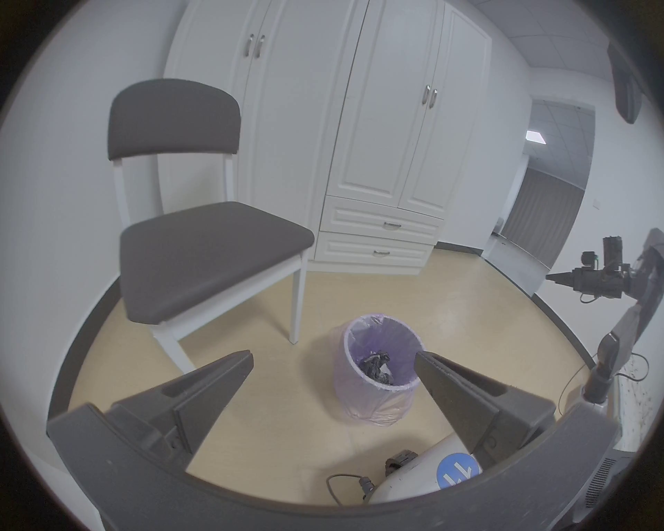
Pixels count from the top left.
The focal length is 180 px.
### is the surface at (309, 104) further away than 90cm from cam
No.

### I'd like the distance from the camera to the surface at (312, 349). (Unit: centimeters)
63.0cm, roughly.

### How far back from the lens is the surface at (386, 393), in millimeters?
About 324mm.

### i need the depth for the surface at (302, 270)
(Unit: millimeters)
I'd estimate 464mm.

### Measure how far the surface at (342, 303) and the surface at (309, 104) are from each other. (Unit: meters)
It comes to 0.897m.

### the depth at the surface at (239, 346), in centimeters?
The surface at (239, 346) sits about 57.2cm away.

